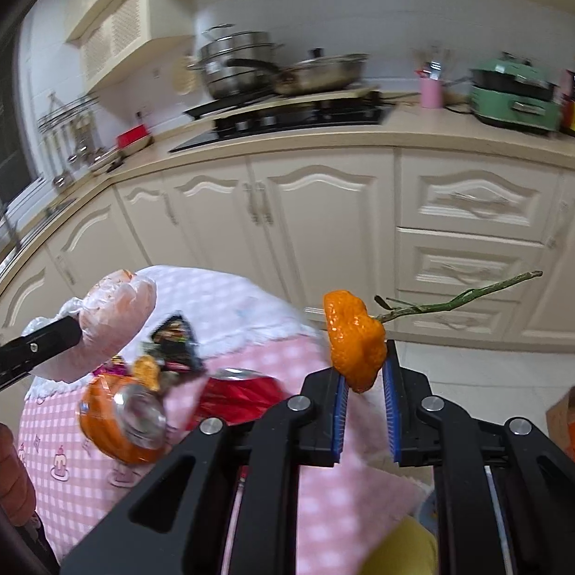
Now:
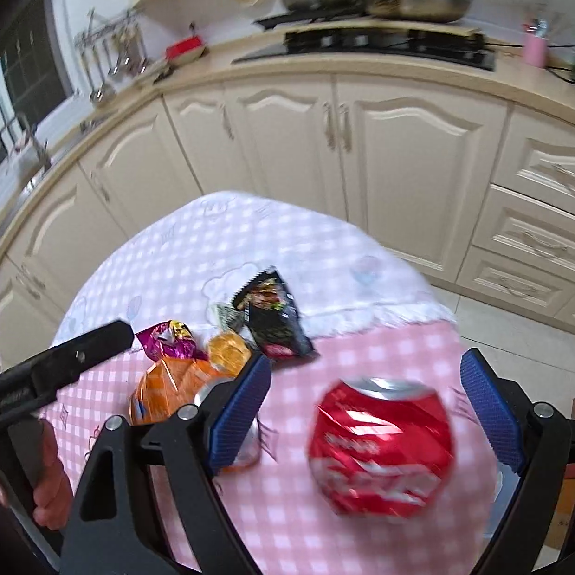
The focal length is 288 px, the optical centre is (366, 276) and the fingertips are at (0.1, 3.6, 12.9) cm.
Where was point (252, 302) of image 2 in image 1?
[163, 336]
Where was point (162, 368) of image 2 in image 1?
[101, 381]
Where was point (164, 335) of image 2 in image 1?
[106, 363]
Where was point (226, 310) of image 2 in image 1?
[148, 344]
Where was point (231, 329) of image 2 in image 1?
[148, 354]
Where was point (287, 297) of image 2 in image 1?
[189, 333]
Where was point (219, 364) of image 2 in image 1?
[139, 378]
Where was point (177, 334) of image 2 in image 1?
[114, 362]
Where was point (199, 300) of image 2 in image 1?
[134, 343]
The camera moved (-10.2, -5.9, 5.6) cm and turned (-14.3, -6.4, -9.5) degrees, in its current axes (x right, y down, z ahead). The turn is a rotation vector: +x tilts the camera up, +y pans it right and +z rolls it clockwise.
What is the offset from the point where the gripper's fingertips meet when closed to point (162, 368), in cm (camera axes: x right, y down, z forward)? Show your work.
Match in image 1: (101, 381)
Lens distortion: too large to triangulate
Estimated depth ≈ 16.9 cm
Right of the camera ≈ -15.5 cm
Down from the camera ≈ 7.0 cm
From the fingertips = (right, down, depth) − fingertips = (-15.5, 7.0, 16.9) − (0.1, 3.6, 12.9) = (-15.6, 3.4, 4.0) cm
Would closing now pinch that exact spot? no
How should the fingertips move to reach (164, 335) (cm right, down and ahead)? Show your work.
Match in image 1: (106, 363)
Lens distortion: too large to triangulate
Estimated depth ≈ 19.5 cm
Right of the camera ≈ -17.1 cm
Down from the camera ≈ 5.0 cm
From the fingertips = (right, down, depth) − fingertips = (-17.1, 5.0, 19.5) − (0.1, 3.6, 12.9) = (-17.2, 1.4, 6.6) cm
Would closing now pinch that exact spot? no
